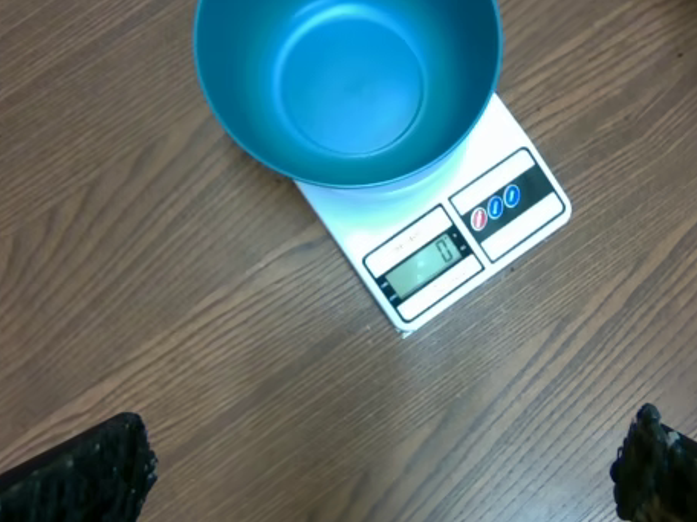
<question>Tell me which of point (84, 41) and point (428, 45) is more distant from the lens.</question>
<answer>Point (84, 41).</answer>
<question>How far away from the viewer does point (204, 359) sit? Roughly is fine.</question>
<answer>~36 cm.</answer>
<question>Tell which is farther away: point (636, 470) or point (58, 248).</question>
<answer>Point (58, 248).</answer>
<question>I want to know how far point (685, 335) is from the camera. Roughly is fine.</question>
<answer>~34 cm.</answer>
